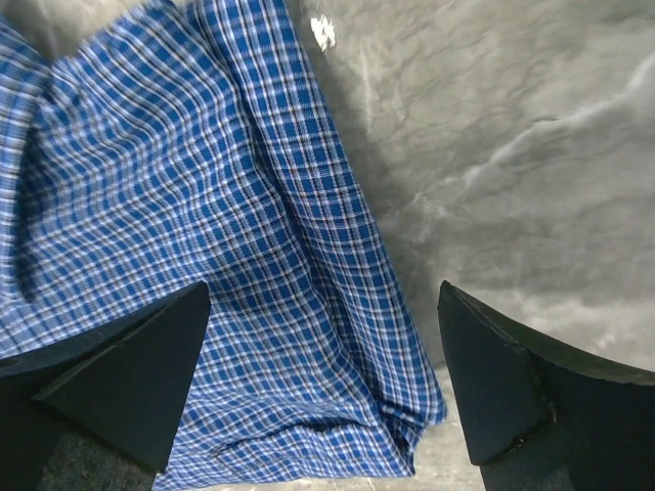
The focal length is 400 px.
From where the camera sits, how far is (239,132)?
0.128 metres

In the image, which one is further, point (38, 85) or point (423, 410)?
point (423, 410)

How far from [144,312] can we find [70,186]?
70 mm

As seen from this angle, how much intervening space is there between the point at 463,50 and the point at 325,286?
0.090 m

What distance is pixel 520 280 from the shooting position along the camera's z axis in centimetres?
15.1

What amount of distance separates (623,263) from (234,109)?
5.60 inches

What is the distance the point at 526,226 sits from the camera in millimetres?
141

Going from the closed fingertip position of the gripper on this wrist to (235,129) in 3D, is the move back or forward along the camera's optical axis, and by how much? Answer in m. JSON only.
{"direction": "back", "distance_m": 0.021}

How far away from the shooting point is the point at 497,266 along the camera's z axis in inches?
5.95

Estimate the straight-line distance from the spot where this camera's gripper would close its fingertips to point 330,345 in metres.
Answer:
0.020

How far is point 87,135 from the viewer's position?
0.444 ft

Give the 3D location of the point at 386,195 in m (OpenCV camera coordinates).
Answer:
(0.019, -0.018, 0.149)

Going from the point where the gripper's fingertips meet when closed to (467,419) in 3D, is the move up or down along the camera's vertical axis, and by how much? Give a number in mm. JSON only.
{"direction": "down", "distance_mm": 32}

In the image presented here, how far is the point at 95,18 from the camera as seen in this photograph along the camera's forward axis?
0.143m

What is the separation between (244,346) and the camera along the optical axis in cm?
15.8

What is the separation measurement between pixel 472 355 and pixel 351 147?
0.261ft

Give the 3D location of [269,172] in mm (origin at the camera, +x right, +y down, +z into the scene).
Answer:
(-22, -24, 136)

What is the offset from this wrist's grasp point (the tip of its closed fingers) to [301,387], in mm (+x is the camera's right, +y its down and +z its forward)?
(-8, 38, 10)

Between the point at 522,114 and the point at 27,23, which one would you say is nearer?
the point at 522,114

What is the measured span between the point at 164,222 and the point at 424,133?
0.098 meters

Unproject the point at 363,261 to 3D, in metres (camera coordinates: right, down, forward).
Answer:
(0.010, 0.006, 0.138)

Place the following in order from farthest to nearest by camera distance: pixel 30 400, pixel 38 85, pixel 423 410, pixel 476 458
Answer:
pixel 423 410
pixel 38 85
pixel 476 458
pixel 30 400

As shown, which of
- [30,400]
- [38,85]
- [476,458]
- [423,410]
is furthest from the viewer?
[423,410]

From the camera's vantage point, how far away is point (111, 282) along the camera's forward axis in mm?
159

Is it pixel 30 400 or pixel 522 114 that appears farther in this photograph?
pixel 522 114

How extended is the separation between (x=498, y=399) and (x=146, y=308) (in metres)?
0.097

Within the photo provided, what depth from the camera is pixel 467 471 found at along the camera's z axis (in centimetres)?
20.7
